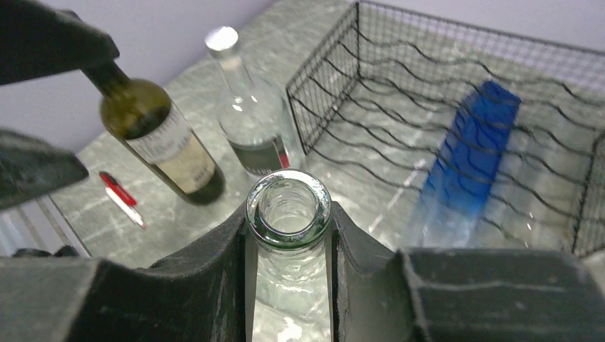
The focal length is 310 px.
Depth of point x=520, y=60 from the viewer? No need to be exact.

Point x=520, y=60 sits about 54cm away.

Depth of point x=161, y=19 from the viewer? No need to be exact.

Point x=161, y=19 sits about 58cm away.

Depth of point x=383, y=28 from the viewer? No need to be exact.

Point x=383, y=28 sits about 64cm away.

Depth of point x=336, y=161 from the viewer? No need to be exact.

Point x=336, y=161 sits about 48cm away.

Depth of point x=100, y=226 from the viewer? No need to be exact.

Point x=100, y=226 sits about 48cm away.

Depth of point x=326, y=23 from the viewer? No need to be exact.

Point x=326, y=23 sits about 67cm away.

